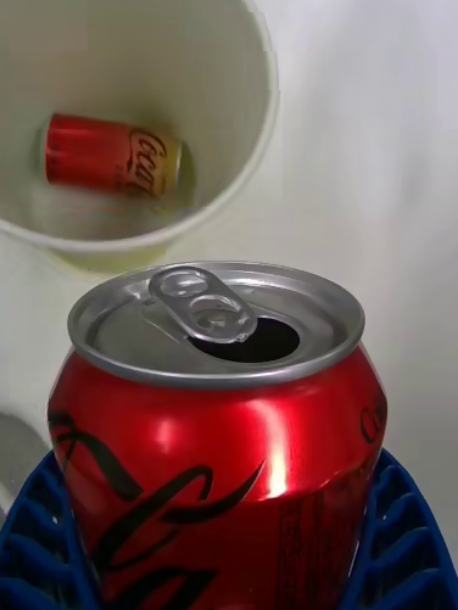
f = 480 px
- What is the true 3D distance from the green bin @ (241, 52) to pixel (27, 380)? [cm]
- 33.9 centimeters
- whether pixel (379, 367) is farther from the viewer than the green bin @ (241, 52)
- yes
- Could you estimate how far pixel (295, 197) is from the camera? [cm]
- 52.8 centimeters
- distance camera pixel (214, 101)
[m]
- 0.370 meters
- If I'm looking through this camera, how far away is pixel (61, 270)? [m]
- 0.465 meters
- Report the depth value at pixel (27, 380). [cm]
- 44.8 centimeters
